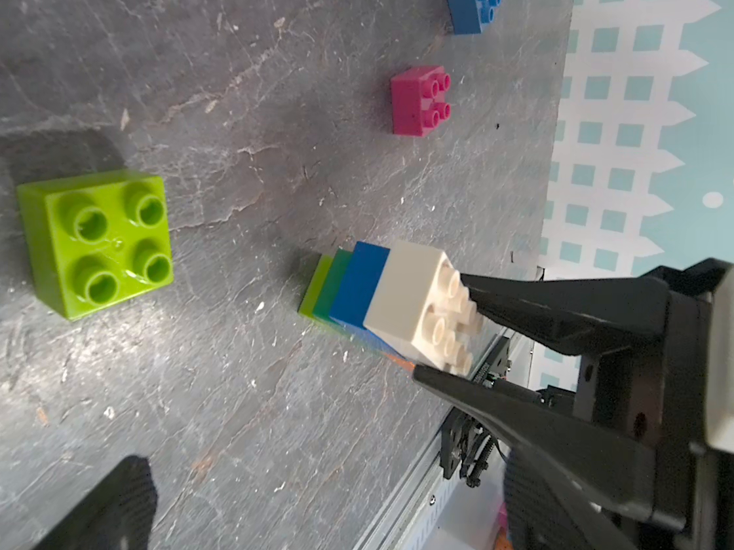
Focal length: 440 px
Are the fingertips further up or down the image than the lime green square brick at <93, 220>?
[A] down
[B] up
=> [A]
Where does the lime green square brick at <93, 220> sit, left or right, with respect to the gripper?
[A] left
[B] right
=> [A]
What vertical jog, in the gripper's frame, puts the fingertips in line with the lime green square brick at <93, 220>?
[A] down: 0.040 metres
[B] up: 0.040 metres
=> [B]
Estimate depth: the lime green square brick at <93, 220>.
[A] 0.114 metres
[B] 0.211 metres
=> [A]
